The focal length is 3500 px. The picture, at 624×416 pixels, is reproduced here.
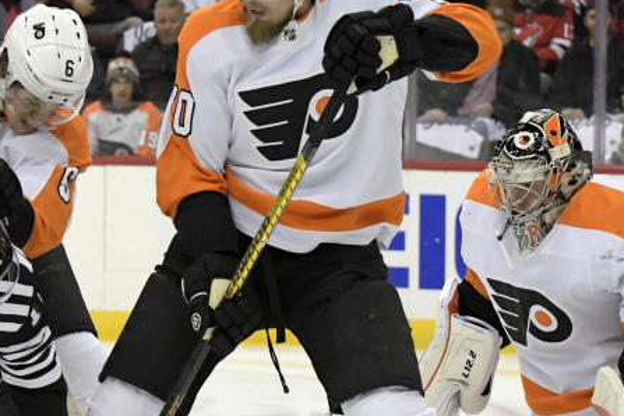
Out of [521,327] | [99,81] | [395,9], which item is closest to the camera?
[395,9]

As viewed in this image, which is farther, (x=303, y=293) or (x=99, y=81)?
(x=99, y=81)

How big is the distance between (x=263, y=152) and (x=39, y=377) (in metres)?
0.53

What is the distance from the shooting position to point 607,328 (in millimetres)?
6661

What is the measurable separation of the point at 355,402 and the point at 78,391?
1.54 meters

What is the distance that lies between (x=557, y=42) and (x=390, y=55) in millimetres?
9476

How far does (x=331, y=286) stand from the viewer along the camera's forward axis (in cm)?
578

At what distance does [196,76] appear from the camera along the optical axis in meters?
5.79

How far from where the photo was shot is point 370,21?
5501mm

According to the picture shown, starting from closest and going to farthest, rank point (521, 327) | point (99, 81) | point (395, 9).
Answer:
point (395, 9), point (521, 327), point (99, 81)

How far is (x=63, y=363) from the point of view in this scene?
23.2ft

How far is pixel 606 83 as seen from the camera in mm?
14653

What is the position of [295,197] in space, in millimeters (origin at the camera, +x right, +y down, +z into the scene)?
(-28, -17, 5795)

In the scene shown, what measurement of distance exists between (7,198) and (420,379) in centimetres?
81

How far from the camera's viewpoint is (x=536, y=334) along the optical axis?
673cm

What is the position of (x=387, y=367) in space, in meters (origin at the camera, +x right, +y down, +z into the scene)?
(0.12, 0.25, 5.58)

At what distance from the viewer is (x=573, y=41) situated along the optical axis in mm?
14856

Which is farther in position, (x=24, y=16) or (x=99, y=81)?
(x=99, y=81)

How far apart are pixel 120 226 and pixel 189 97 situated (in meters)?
9.20

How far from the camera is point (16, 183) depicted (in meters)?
6.07

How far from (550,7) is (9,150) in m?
8.65

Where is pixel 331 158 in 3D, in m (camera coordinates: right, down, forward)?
(0.03, -0.08, 5.76)
